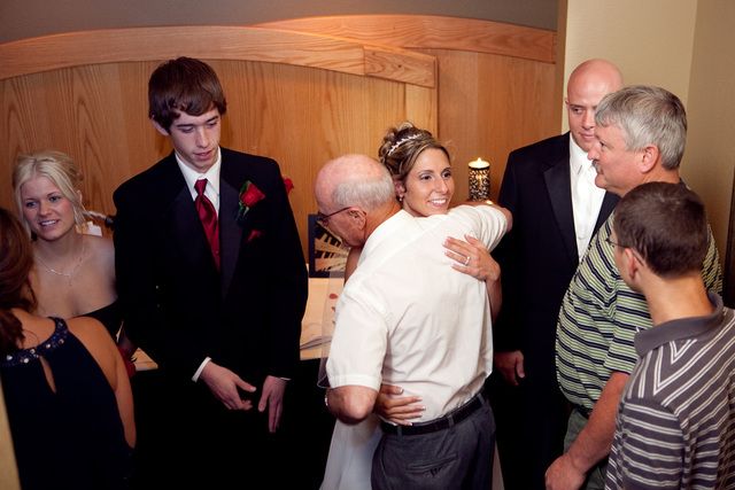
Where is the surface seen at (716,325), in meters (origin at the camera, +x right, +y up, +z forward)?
(0.70, -0.16, 1.49)

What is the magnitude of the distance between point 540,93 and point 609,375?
2.02 metres

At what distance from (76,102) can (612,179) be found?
7.29 ft

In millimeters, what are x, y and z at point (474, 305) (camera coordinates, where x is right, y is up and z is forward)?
(289, -164, 1999)

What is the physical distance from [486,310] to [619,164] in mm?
530

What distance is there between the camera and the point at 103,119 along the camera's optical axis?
3143 millimetres

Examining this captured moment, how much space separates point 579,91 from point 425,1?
4.58 feet

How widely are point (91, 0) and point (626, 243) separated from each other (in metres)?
2.82

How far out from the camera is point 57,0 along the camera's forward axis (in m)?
3.38

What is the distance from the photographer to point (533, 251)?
248 cm

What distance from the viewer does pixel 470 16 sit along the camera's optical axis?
11.7 ft

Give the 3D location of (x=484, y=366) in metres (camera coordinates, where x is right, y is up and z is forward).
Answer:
(0.33, -0.35, 2.13)

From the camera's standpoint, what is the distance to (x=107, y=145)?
3.18 metres

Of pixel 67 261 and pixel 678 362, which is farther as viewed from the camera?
pixel 67 261

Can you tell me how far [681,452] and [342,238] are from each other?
1.00 m

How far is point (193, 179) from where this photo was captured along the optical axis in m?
2.34

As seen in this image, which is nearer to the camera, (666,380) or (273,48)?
(666,380)

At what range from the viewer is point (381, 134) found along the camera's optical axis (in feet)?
10.8

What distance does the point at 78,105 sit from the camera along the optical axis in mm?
3100

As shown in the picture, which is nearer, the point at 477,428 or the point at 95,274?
the point at 477,428

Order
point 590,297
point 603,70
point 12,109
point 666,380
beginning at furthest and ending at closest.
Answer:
point 12,109
point 603,70
point 590,297
point 666,380

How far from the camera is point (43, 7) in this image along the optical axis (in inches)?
133

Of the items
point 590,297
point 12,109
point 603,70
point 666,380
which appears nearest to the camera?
point 666,380
